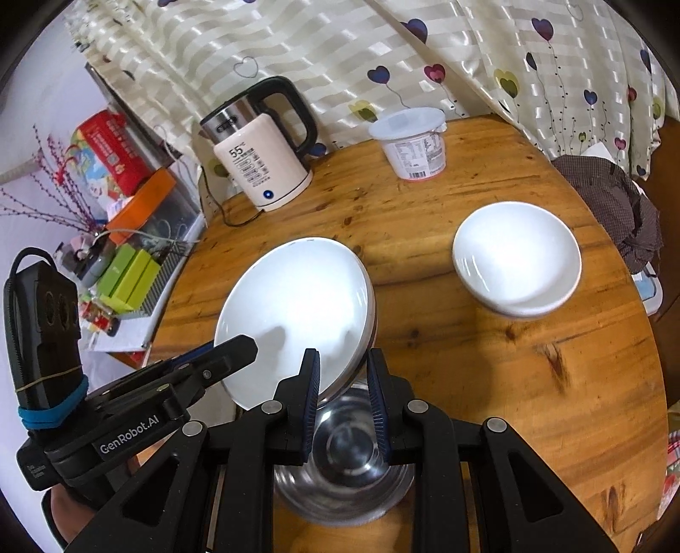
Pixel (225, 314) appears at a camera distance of 17.5 centimetres.
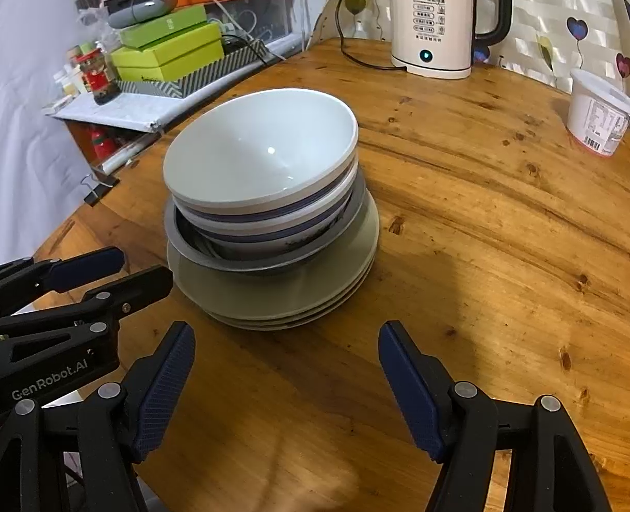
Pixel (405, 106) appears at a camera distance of 36.5 centimetres.
